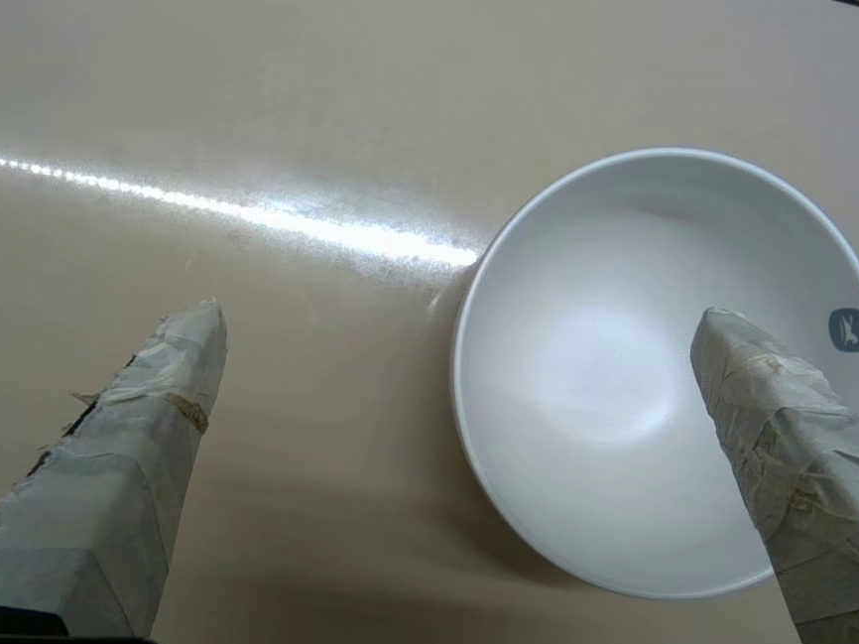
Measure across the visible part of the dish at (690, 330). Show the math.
True span: about 11.1 cm
Endpoints: (528, 544), (796, 191)
Apparent span = sqrt((796 - 528)^2 + (544 - 191)^2) = 443 px
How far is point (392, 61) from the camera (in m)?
0.22
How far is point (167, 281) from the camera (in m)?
0.21
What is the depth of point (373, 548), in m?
0.22
